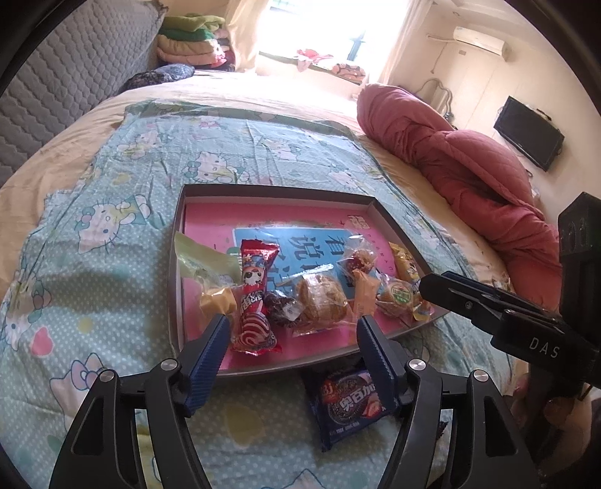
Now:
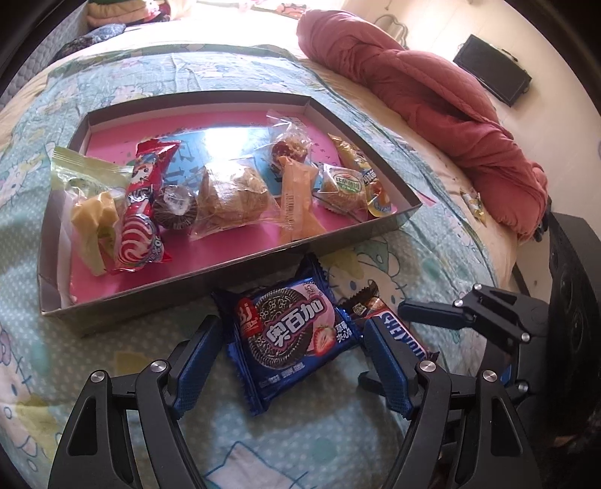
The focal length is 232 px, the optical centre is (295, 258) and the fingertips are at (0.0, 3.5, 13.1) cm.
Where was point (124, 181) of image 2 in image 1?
[230, 270]
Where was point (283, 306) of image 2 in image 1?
[352, 386]
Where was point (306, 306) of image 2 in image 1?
[366, 387]
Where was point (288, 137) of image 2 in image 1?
[361, 253]
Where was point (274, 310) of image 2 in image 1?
[346, 389]
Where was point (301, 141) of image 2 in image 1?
[369, 255]
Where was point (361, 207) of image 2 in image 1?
[408, 312]
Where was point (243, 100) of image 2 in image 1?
[319, 198]
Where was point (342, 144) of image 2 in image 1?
[398, 254]
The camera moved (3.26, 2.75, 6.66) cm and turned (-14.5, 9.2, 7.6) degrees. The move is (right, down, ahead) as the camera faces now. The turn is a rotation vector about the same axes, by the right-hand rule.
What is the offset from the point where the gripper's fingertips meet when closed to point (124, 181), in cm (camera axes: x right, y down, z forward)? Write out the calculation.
In image 1: (230, 270)
Lens distortion: too large to triangulate
Depth by eye ~ 13.2 cm
Right of the camera ~ -12.8 cm
Down from the camera ~ -5.7 cm
From the fingertips = (right, down, depth) - fingertips = (-12.8, -5.7, 13.2) - (0.0, 3.5, 13.1) = (-12.8, -9.2, 0.1) cm
Between the fingers? no
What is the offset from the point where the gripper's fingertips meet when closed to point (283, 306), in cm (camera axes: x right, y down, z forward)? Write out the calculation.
In image 1: (352, 386)
Lens distortion: too large to triangulate
Depth by eye ~ 11.5 cm
Right of the camera = (x - centre x) * depth / focal length = (283 - 295) * 11.5 / 232 = -0.6 cm
Down from the camera = (y - centre y) * depth / focal length = (306 - 258) * 11.5 / 232 = 2.4 cm
From the fingertips = (right, down, depth) - fingertips = (-0.6, 2.4, 11.5) - (0.0, 3.5, 13.1) = (-0.6, -1.1, -1.6) cm
Between the fingers? maybe
